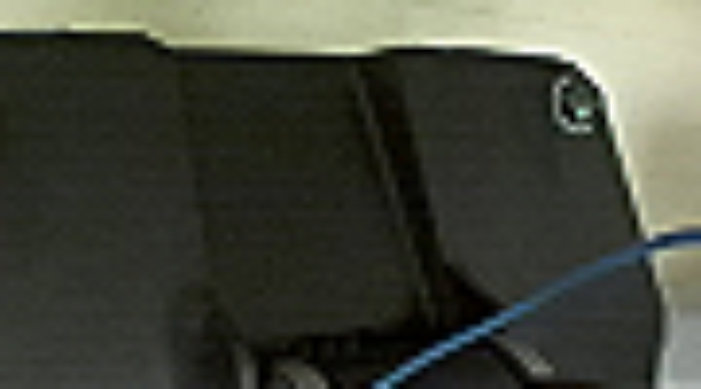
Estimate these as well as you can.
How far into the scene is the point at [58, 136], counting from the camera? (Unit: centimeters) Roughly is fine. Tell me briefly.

44 centimeters, roughly.

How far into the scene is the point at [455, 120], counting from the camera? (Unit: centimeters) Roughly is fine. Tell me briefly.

61 centimeters, roughly.

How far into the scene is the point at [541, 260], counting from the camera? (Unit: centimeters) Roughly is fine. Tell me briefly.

61 centimeters, roughly.

